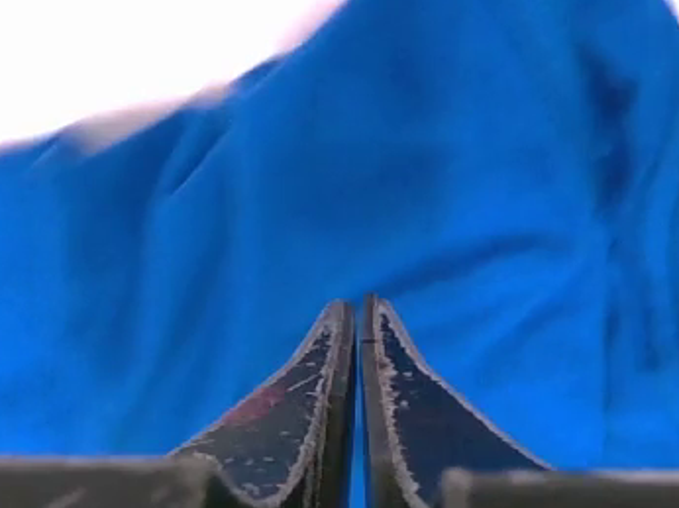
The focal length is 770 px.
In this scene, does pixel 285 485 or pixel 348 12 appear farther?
pixel 348 12

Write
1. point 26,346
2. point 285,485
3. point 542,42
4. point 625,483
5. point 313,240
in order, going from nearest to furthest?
point 625,483 → point 285,485 → point 542,42 → point 313,240 → point 26,346

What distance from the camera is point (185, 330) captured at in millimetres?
203

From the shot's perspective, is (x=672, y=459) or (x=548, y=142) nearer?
(x=548, y=142)

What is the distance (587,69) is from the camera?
17.2 centimetres

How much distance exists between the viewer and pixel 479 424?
8.8 cm

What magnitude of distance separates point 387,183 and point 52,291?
3.90 inches

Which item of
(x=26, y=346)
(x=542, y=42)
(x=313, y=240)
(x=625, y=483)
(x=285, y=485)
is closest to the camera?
(x=625, y=483)

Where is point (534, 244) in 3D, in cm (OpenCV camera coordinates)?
(4.8, -0.3, 18.8)

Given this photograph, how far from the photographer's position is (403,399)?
0.095 metres

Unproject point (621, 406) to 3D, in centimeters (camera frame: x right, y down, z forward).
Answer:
(7.4, 4.0, 19.9)

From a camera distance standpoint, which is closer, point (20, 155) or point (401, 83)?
point (401, 83)

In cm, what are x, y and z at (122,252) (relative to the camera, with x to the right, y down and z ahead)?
(-5.7, -0.1, 20.5)

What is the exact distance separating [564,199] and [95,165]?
11.9 cm

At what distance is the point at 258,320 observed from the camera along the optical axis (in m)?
0.196

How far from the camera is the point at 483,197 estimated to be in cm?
18.4

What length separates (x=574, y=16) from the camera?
6.59 inches

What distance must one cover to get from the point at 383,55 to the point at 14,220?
11.0 cm

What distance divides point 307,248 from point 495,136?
0.175 ft

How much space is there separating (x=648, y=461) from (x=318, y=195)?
11.2 centimetres

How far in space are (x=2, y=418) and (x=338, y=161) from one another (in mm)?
129

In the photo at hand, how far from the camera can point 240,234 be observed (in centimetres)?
19.1

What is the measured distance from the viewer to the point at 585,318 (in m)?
0.193
